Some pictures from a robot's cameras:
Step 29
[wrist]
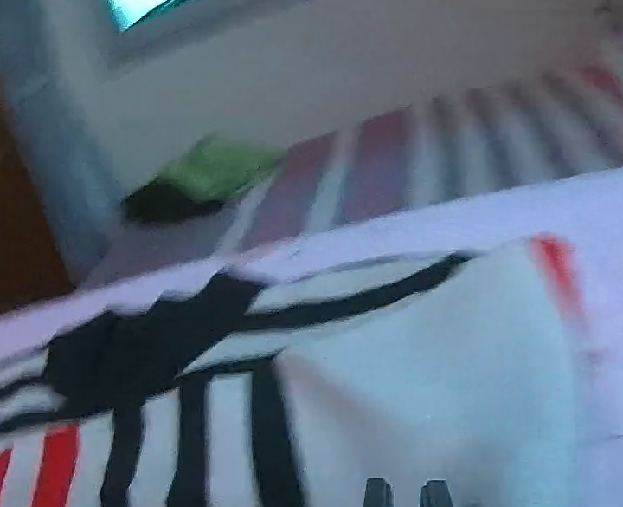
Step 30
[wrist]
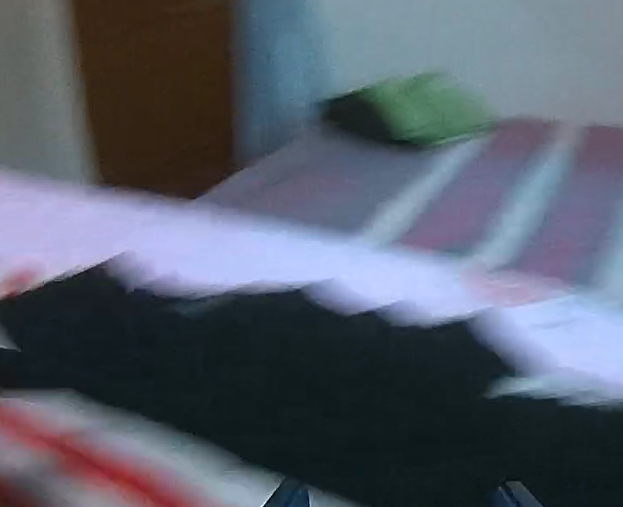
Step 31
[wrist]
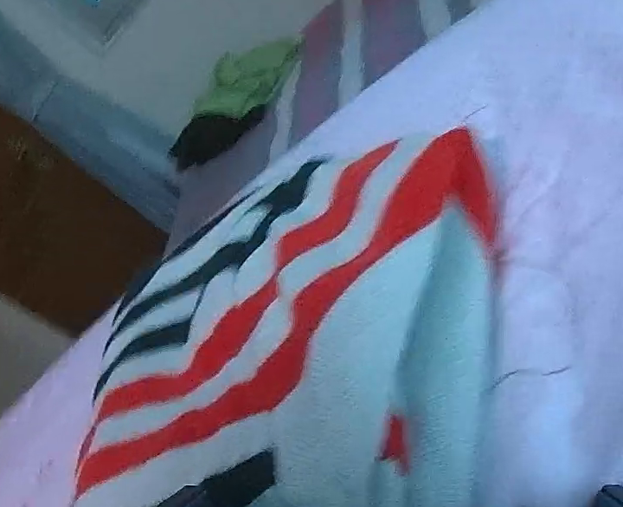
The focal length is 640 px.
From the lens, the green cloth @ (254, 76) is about 1.5 m away.
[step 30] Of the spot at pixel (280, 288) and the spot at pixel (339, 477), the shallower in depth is the spot at pixel (339, 477).
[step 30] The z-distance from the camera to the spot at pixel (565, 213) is 1.0 m.
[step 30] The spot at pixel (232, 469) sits 0.2 m from the camera.
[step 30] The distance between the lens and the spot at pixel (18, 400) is 0.3 m.
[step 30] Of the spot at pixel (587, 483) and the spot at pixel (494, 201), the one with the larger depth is the spot at pixel (494, 201).
